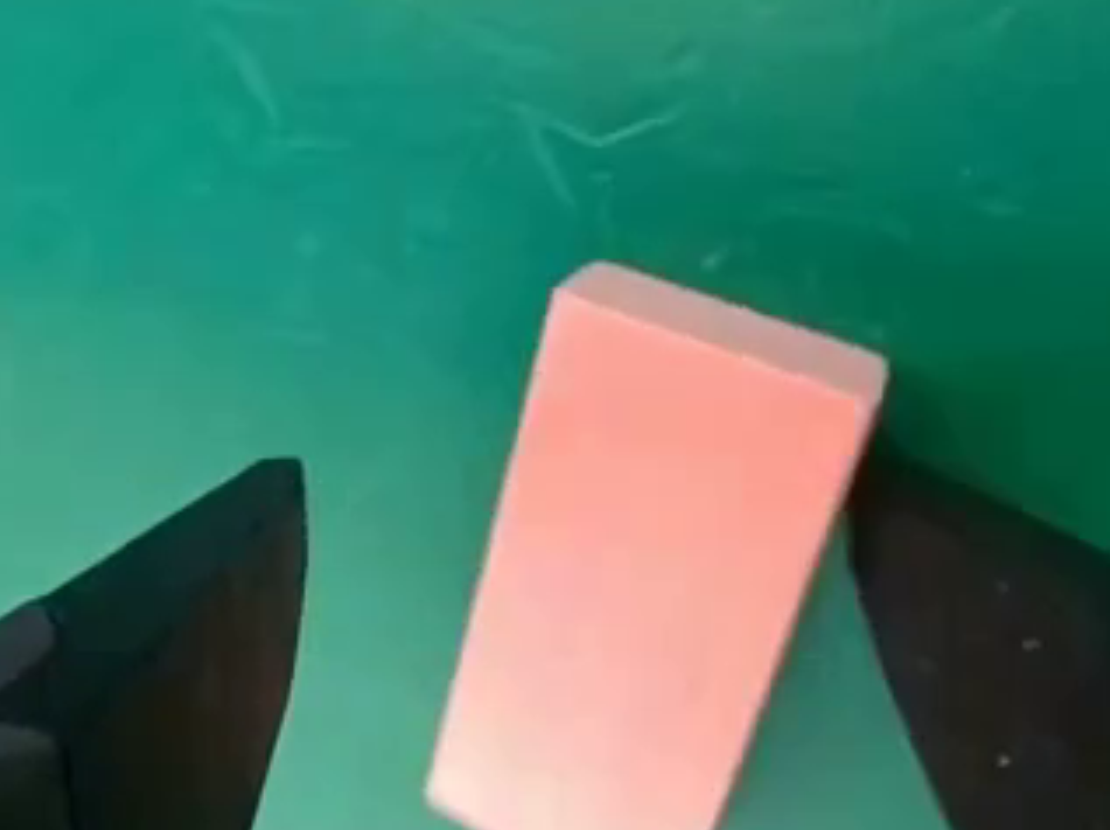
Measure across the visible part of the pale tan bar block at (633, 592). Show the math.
Actual size ≈ 3.2 cm
Endpoints: (488, 542), (786, 645)
Size in the image = sqrt((786 - 488)^2 + (645 - 542)^2) = 315 px
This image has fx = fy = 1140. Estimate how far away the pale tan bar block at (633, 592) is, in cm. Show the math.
Distance from the camera = focal length * actual size / size in the image = 1140 * 3.2 / 315 = 11.6 cm
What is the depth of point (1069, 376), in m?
0.107
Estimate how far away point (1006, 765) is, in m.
0.080
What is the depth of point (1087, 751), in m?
0.071
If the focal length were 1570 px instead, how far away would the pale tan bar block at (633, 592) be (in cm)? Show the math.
Distance from the camera = focal length * actual size / size in the image = 1570 * 3.2 / 315 = 15.9 cm
